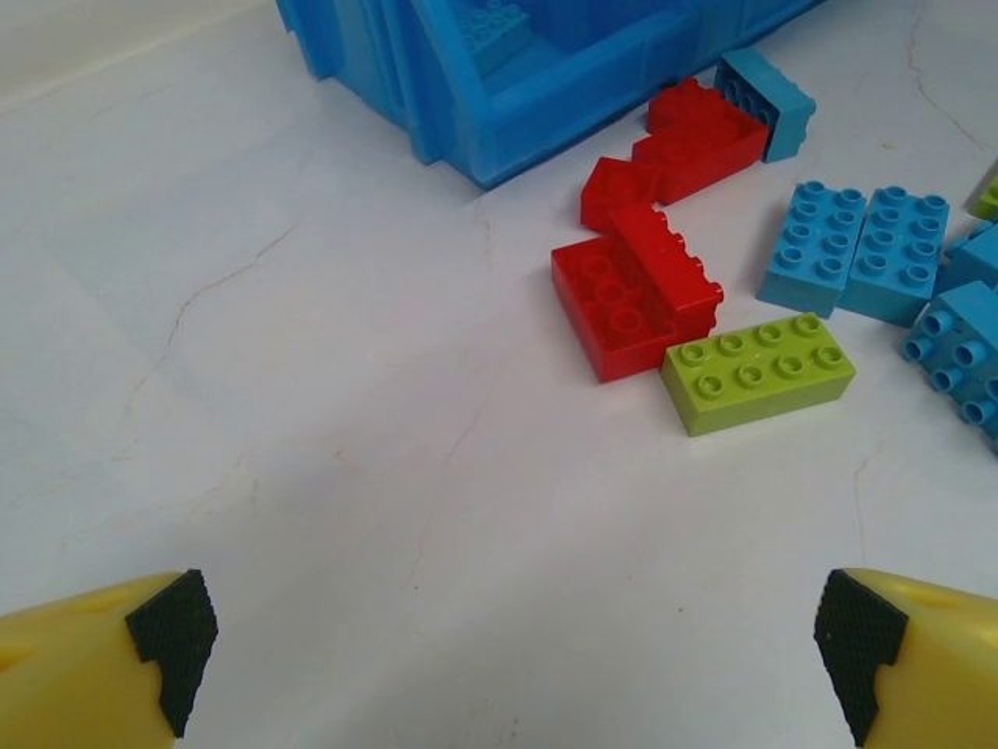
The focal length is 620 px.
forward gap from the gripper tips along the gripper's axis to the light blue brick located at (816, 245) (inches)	7.8
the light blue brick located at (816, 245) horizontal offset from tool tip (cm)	13.6 right
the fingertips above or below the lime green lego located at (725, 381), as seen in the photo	below
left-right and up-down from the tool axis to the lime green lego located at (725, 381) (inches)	3.2 right / 1.2 down
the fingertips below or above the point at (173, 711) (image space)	above
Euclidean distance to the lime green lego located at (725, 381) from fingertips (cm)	16.2
